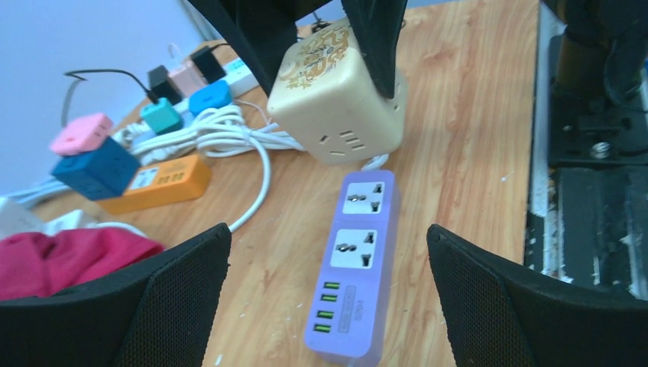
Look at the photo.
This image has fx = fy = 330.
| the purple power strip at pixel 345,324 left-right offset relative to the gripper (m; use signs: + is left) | -0.011 |
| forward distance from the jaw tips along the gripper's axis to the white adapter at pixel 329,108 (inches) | 1.9 |
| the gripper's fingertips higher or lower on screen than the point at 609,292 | higher |
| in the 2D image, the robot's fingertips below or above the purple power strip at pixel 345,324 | above |
